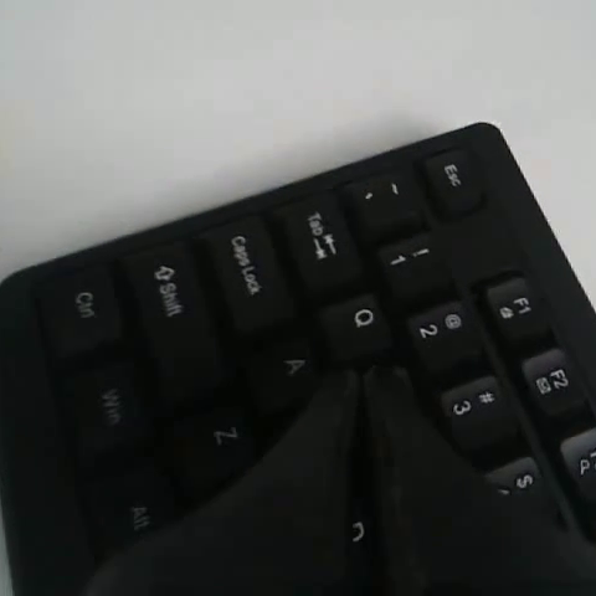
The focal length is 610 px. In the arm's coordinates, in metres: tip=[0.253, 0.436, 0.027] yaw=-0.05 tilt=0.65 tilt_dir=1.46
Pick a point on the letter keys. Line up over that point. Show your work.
Letter keys: at (364, 317)
Where the gripper would land: (347, 447)
Gap right in the image ≈ 0.002 m
Gap up in the image ≈ 0.030 m
Image right, in the arm's axes = (cos(yaw), sin(yaw)) = (cos(-0.05), sin(-0.05)) = (0.999, -0.050)
Image up, in the arm's axes = (-sin(yaw), cos(yaw)) = (0.050, 0.999)
Move = gap right * image right + gap up * image up = 0.002 * (0.999, -0.050) + 0.030 * (0.050, 0.999) = (0.003, 0.030) m
New position = tip + move = (0.253, 0.436) + (0.003, 0.030) = (0.256, 0.466) m
Length of the move = sqrt(0.003^2 + 0.030^2) = 0.030 m
Lined up already (within 0.02 m)? 0.030 >= 0.02, so no
